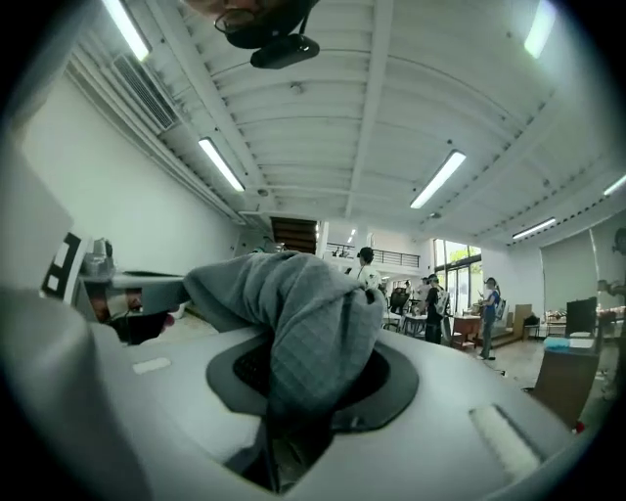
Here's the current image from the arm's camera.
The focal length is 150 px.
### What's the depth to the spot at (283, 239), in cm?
404.9 cm

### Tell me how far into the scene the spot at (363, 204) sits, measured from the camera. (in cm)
286.2 cm

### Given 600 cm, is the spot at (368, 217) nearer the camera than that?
yes

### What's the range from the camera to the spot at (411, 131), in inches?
48.0 in

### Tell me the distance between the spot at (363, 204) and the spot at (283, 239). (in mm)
2311 mm

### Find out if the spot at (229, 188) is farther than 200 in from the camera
no

